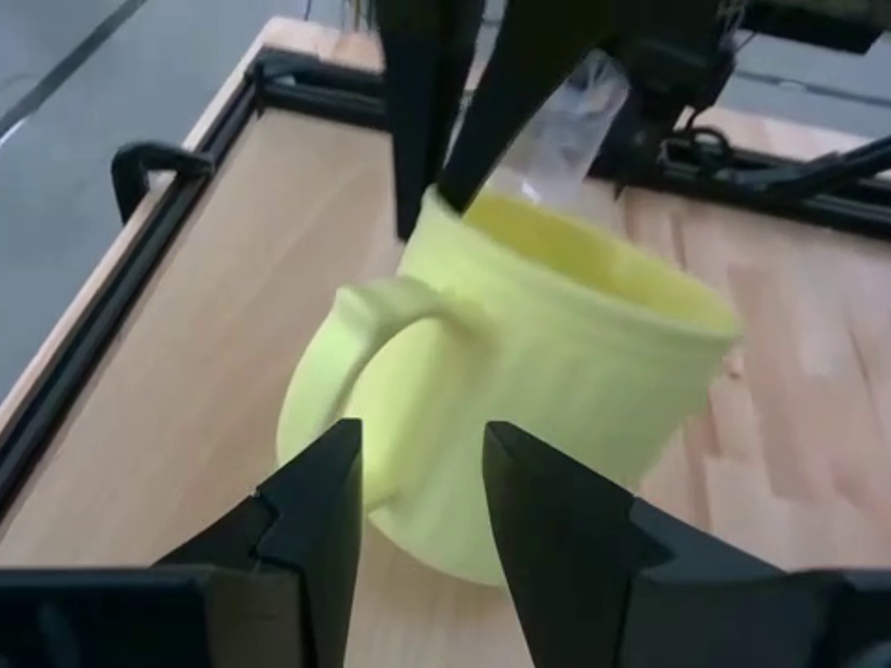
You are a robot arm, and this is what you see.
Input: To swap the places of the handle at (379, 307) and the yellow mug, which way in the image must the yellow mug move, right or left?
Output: left
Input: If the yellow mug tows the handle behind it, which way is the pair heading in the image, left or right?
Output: right
